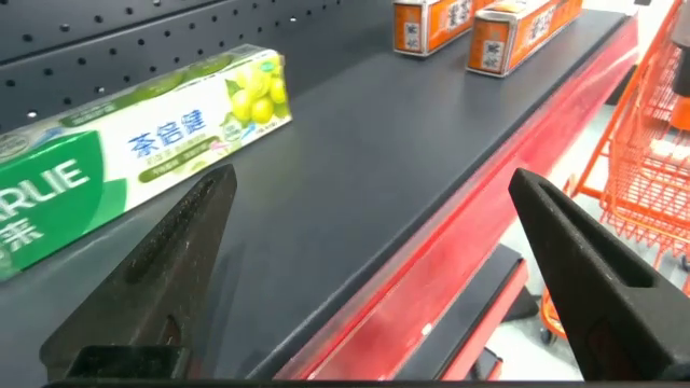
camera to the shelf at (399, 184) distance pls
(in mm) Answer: 190mm.
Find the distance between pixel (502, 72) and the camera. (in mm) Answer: 269mm.
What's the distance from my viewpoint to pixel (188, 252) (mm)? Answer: 92mm.
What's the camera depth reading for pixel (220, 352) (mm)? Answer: 132mm.
